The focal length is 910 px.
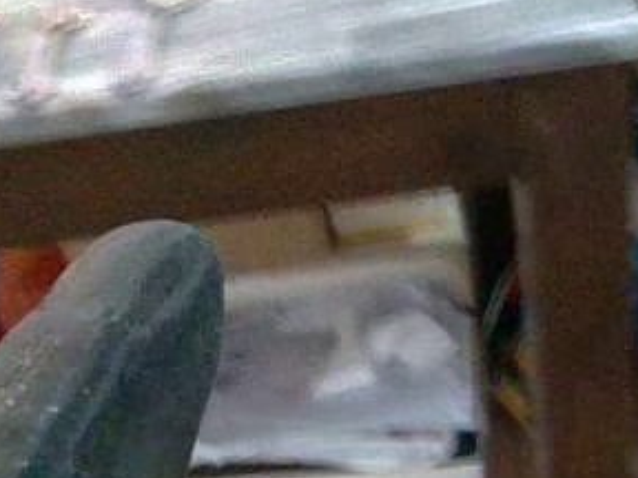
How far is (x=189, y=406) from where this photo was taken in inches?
3.67

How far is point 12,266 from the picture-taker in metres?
1.132

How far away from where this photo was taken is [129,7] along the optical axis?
1.882 ft

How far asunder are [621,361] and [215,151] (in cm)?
29.3

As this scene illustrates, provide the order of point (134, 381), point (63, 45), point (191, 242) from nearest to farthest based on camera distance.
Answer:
point (134, 381)
point (191, 242)
point (63, 45)

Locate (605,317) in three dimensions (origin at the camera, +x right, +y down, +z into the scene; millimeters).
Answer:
(180, 50, 546)

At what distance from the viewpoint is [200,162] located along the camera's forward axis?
1.576ft

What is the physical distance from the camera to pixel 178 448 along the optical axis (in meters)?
0.089

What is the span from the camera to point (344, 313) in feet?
3.236

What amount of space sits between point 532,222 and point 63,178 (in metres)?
0.256

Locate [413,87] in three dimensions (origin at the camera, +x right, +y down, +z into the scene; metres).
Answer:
(0.047, -0.075, 0.441)

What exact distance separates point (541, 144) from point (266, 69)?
15.0 centimetres

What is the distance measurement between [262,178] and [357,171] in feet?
0.166

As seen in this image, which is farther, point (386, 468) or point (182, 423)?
point (386, 468)

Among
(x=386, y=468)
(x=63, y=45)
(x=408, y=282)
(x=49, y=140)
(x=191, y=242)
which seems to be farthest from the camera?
(x=408, y=282)

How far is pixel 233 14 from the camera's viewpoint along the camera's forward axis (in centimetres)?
53.2

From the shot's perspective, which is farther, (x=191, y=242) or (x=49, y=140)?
(x=49, y=140)

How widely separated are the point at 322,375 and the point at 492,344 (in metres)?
0.261

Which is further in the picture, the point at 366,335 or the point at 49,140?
the point at 366,335

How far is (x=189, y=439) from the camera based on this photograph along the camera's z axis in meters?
0.094

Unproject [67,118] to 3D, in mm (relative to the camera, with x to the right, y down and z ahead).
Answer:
(-119, -59, 455)

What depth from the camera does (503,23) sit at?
1.479ft

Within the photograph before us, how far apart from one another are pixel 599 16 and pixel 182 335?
0.401 meters
